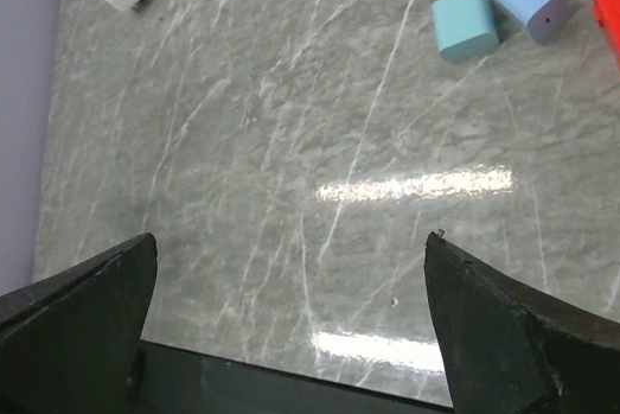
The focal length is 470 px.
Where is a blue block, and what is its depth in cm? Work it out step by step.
Position in the image: (462, 16)
Endpoints: (437, 33), (492, 15)
Apparent span = sqrt((492 - 437)^2 + (33 - 15)^2) = 58 px
Real span: about 4.1 cm
Distance = focal length * real span / apparent span = 470 * 4.1 / 58 = 33.2 cm
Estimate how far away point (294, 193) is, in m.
0.460
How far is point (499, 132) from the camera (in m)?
0.348
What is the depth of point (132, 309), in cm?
12.9
